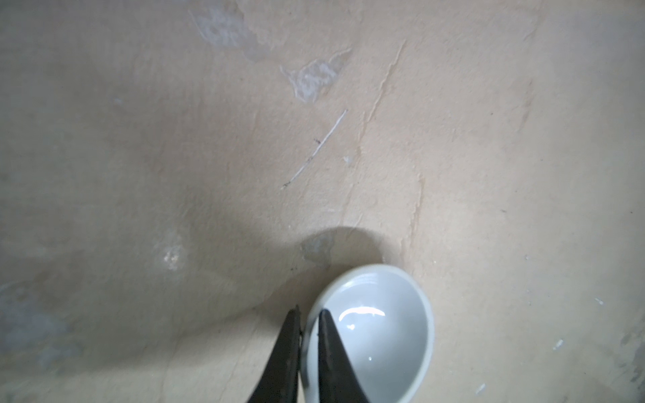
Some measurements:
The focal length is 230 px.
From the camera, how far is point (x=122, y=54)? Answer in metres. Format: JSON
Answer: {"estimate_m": 0.074}
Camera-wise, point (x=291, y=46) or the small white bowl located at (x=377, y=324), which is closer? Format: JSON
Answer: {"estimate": "point (x=291, y=46)"}
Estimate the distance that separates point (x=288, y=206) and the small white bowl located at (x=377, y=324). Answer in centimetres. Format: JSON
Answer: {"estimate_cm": 7.5}
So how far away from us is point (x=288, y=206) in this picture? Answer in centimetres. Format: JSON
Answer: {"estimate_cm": 9.8}
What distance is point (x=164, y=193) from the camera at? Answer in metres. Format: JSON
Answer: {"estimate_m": 0.085}
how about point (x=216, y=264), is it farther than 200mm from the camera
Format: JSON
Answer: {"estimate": false}
